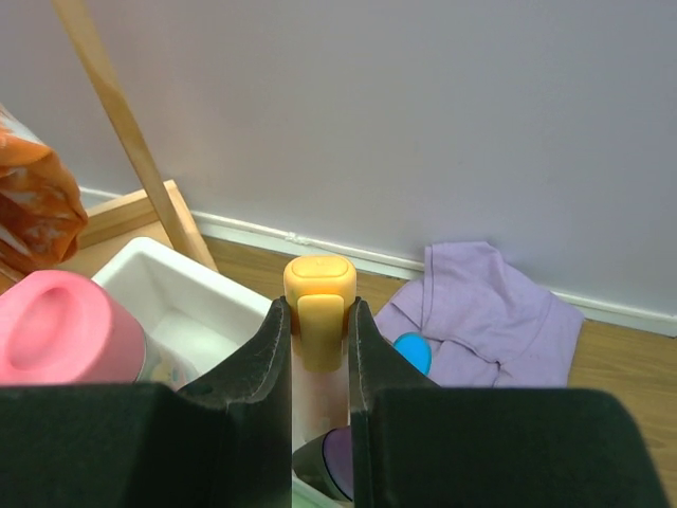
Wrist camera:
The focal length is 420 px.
Input: Say the depth of the spot at column 191, row 60. [cm] Tell me briefly.
Output: I'd say 39 cm.
Input: Which one's nearer, the spot at column 625, row 402 or the spot at column 124, row 300? Tell me briefly.
Output: The spot at column 124, row 300 is nearer.
Input: What is the direct line distance between the spot at column 68, row 256 and the spot at column 124, row 300 (cm)? Tell me briefly.
Output: About 20 cm, straight-line.
Input: Given 10 cm, is the spot at column 148, row 239 nearer the camera than that? (Y/N)
Output: N
Input: How far off is the spot at column 56, row 24 from whoever took this picture (cm)? Tell me briefly.
Output: Around 40 cm.
Input: So how far away from us is the spot at column 96, row 201 in this picture (cm)? Tell me briefly.
Output: Looks like 59 cm.
Input: How far into the scene is the spot at column 68, row 256, counting from the camera (cm)? Tell me briefly.
Output: Estimated at 37 cm.
